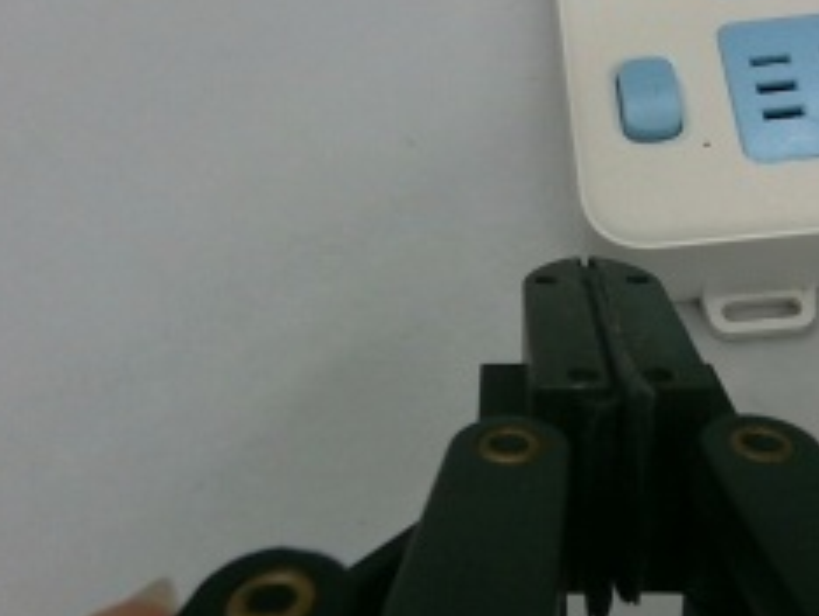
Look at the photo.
[request] To group a napkin with the blue switch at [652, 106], which side of the photo, left or right, should it be placed on?
[reply] Right
[request] If the gripper is at the image centre, which way, right or left, must it move in the image to reach the blue switch?
[reply] Right
